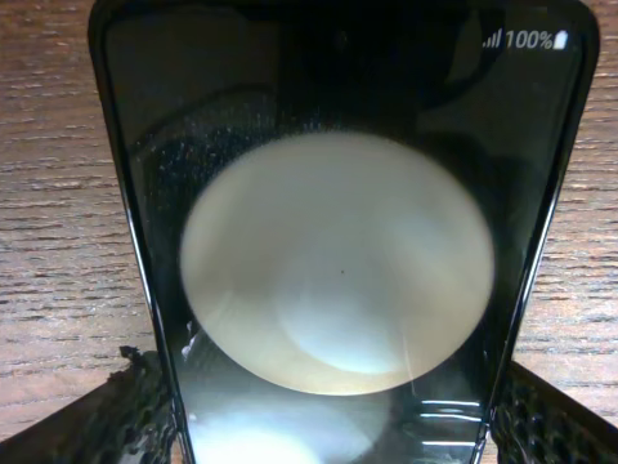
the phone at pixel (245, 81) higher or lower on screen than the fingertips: higher
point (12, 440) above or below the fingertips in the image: below
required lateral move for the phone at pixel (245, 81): left
